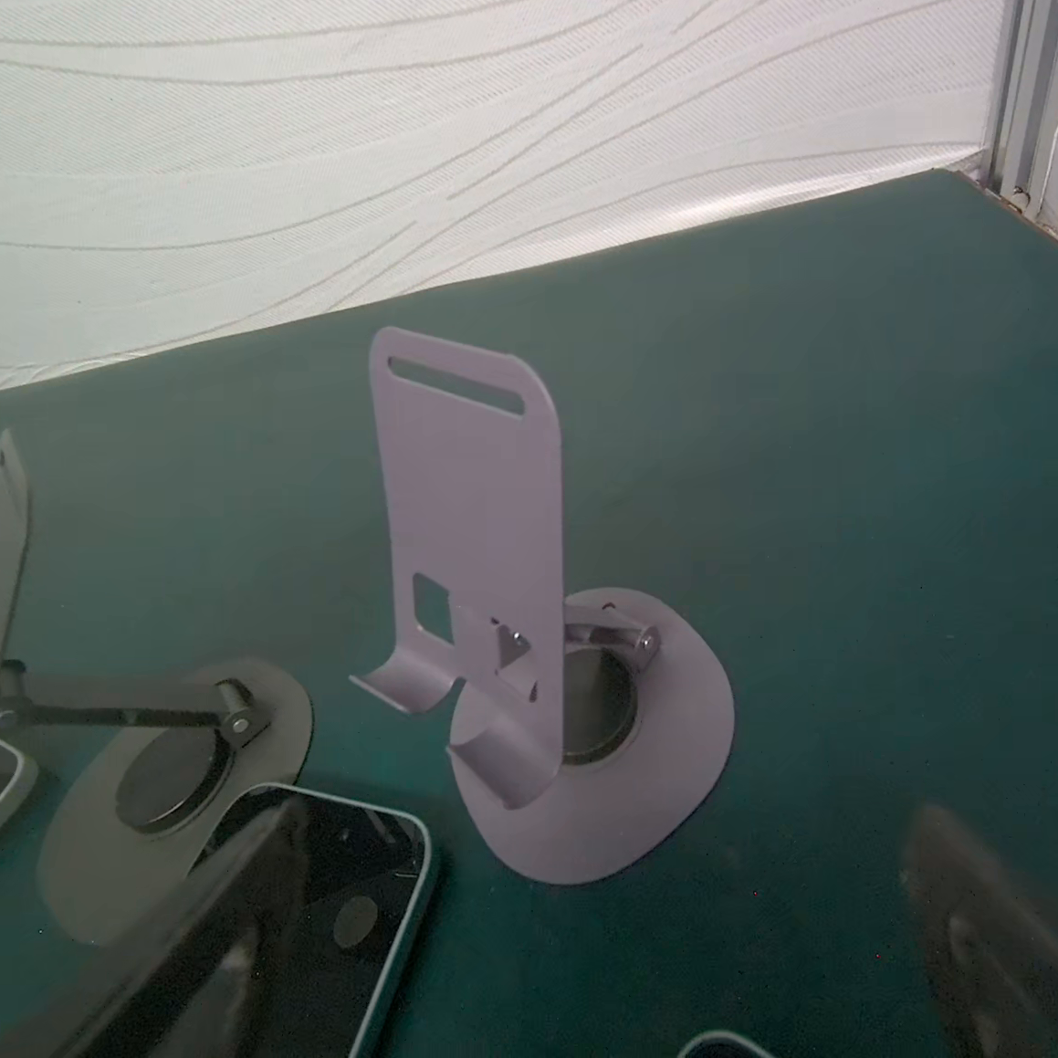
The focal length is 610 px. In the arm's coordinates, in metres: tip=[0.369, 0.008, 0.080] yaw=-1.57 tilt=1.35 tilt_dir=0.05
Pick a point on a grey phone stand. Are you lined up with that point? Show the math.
Grey phone stand: pixel (589, 748)
Going straight down, the gripper lands at: (660, 990)
Offset right in the image: about -0.016 m
Offset up in the image: about 0.054 m
Image right, in the arm's axes = (cos(yaw), sin(yaw)) = (cos(-1.57), sin(-1.57)) = (0.001, -1.000)
Image up, in the arm's axes = (-sin(yaw), cos(yaw)) = (1.000, 0.001)
Move = offset right * image right + offset up * image up = -0.016 * (0.001, -1.000) + 0.054 * (1.000, 0.001) = (0.054, 0.016) m
Goal = tip + move = (0.369, 0.008) + (0.054, 0.016) = (0.423, 0.024) m
Distance to move = sqrt(0.054^2 + 0.016^2) = 0.056 m
Lined up (within 0.02 m)? 0.056 >= 0.02, so no
